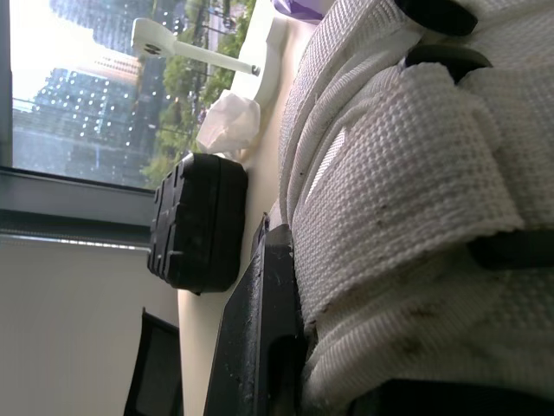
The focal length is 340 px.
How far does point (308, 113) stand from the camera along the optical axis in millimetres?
78

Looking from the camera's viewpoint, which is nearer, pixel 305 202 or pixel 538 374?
pixel 538 374

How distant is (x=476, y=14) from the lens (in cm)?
6.3

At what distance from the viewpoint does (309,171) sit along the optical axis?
0.074 m

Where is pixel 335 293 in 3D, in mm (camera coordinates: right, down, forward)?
(9, 14, 54)

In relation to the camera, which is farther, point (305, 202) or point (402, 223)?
point (305, 202)

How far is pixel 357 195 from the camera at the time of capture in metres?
0.055

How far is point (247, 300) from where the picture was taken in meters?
0.065

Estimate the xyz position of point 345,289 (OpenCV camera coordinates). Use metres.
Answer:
(0.011, 0.013, 0.053)

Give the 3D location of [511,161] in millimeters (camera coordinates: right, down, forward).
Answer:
(37, -7, 54)

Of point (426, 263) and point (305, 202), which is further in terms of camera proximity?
point (305, 202)

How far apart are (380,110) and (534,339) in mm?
43

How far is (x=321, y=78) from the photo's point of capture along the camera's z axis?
2.99 inches

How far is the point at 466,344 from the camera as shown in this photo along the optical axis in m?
0.054

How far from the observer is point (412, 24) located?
0.218 ft

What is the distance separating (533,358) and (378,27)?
6.5 cm

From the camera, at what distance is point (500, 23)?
0.062 m

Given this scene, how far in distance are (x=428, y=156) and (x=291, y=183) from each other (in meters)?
0.038

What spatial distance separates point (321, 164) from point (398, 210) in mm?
20

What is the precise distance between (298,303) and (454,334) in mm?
26
